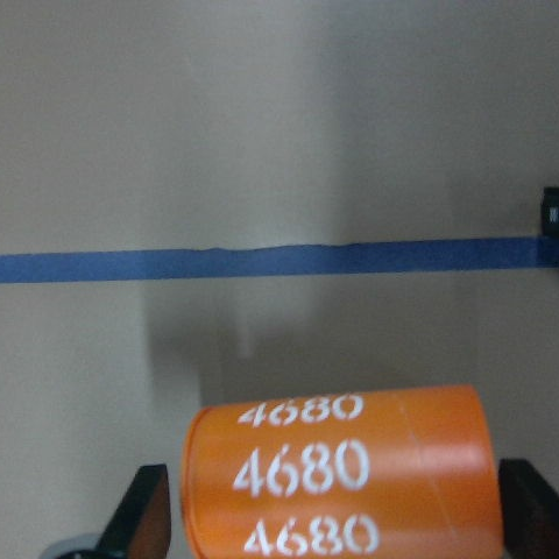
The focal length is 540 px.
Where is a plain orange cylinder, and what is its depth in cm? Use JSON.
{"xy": [360, 474], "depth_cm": 12.7}
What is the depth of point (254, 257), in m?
0.179
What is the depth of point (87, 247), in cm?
18.4
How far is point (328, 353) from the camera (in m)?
0.180
